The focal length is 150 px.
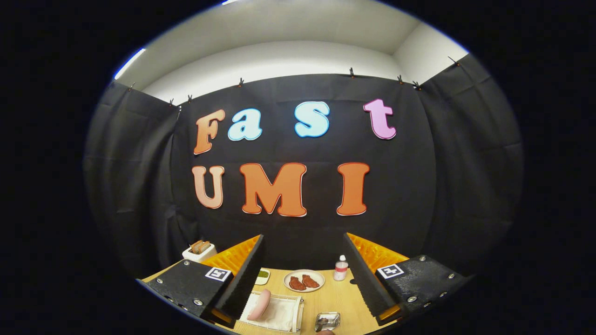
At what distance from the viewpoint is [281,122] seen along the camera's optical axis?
2.417 ft

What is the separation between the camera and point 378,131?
0.68 m

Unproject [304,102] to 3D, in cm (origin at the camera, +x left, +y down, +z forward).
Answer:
(-1.0, -43.9, 73.3)

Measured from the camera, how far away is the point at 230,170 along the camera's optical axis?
76.2 cm

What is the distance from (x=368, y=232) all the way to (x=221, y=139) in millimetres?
982

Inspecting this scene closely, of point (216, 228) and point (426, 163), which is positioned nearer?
point (426, 163)

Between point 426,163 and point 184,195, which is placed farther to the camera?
point 184,195

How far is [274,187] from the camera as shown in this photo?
2.347ft

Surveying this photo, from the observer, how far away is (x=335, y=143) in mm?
693

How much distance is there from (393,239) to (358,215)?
0.28 metres

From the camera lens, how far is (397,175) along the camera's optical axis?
25.72 inches

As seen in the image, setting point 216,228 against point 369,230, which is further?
point 216,228

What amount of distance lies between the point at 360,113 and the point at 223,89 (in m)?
0.94

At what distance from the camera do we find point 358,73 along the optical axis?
805 mm

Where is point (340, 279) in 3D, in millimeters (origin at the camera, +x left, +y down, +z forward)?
(-165, 538, 504)

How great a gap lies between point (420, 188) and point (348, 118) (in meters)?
0.57

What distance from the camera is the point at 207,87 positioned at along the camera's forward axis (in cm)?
93.1
